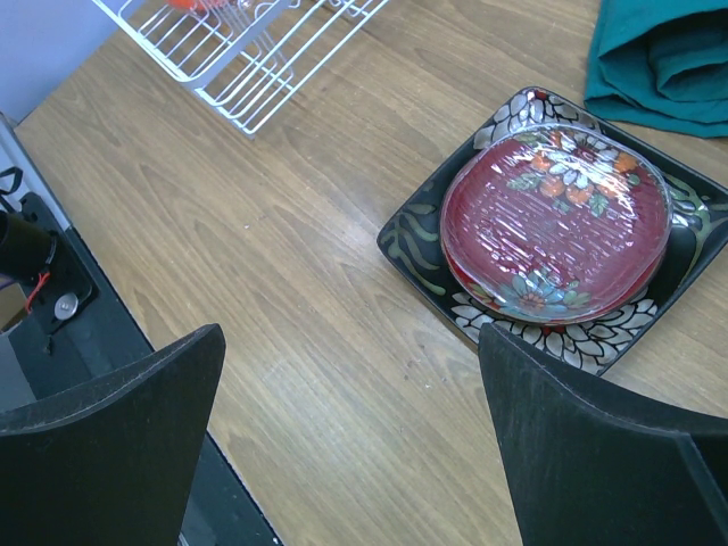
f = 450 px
Operator question: is the black square floral plate @ (589, 346) on the right of the gripper? Reply YES or NO. YES
How much further along its pointing direction must the tool tip go to reach the level of the red plate @ (554, 230)? (in cm) Around 15.3cm to go.
Should you shift left or right to be lined up with the red plate @ (554, 230)? Right for the red plate @ (554, 230).
What advance is still needed to bring the fingertips level with the black square floral plate @ (589, 346)? (in cm) About 7.4cm along the axis.
